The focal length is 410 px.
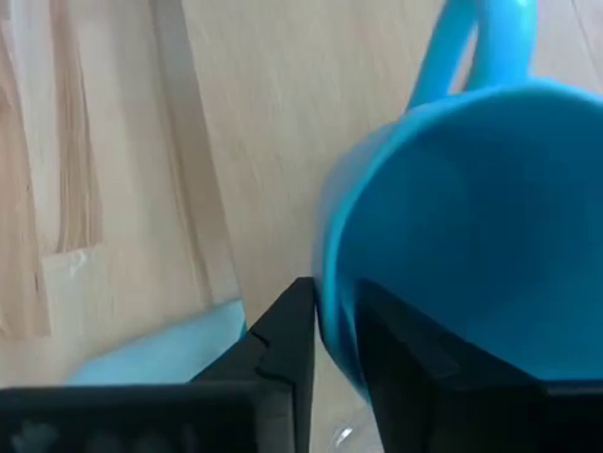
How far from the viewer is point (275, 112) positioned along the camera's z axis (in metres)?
0.208

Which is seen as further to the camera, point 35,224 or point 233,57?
point 35,224

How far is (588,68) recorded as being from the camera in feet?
0.793

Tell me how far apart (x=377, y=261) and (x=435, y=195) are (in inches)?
1.24

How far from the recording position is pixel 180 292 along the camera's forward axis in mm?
247

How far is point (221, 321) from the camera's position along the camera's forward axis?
0.234m

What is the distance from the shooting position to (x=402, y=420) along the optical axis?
73 millimetres

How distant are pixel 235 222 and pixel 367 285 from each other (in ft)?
0.375

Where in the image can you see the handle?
(456, 57)

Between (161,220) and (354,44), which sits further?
(161,220)

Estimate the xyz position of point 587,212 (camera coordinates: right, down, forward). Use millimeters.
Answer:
(85, -4, 120)

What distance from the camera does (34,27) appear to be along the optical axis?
276mm

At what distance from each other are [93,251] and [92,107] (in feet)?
0.307

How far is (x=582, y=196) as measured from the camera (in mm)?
119

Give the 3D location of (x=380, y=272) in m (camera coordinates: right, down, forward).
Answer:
(0.028, 0.017, 0.148)

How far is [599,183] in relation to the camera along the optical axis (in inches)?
4.48

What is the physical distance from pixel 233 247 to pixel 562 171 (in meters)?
0.141

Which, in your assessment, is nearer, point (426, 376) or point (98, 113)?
point (426, 376)
